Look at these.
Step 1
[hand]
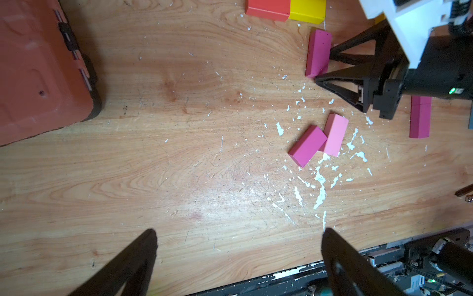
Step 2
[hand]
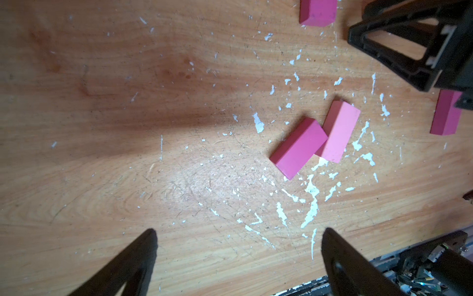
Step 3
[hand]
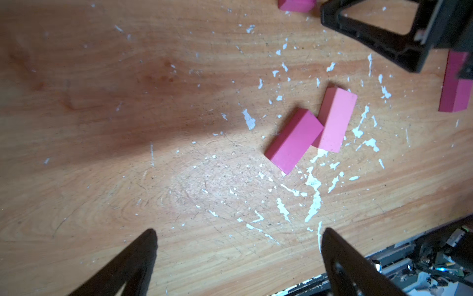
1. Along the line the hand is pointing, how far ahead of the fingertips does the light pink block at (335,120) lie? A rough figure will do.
10cm
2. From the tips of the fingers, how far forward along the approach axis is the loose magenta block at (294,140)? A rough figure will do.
8cm
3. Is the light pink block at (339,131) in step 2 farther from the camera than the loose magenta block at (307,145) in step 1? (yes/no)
No
